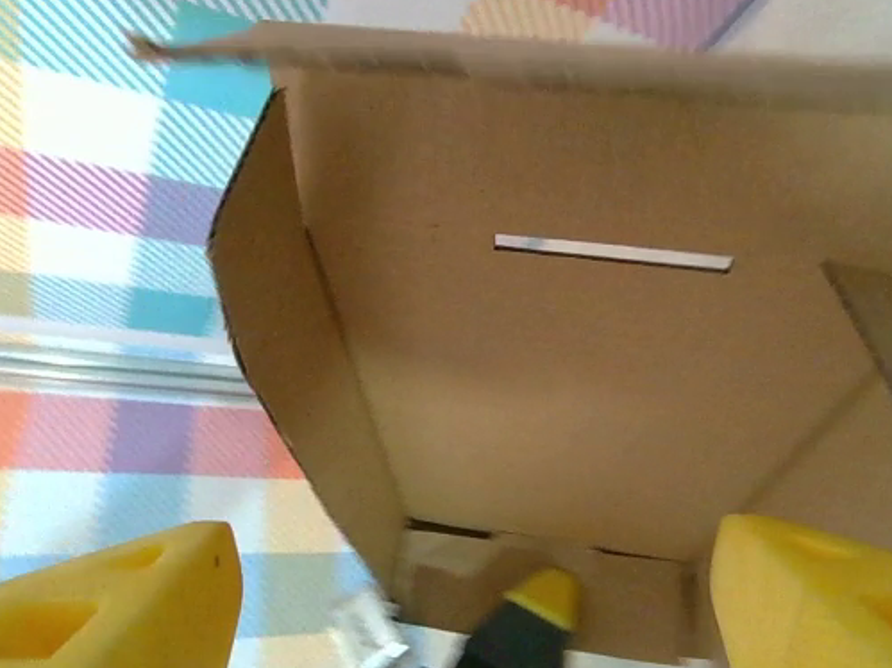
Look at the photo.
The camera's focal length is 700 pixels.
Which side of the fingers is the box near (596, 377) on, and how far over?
right by 4.1 cm
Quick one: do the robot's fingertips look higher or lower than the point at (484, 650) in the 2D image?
higher
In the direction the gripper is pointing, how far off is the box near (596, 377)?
12.2 cm
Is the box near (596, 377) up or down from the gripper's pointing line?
down
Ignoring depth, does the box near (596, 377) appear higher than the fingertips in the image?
yes
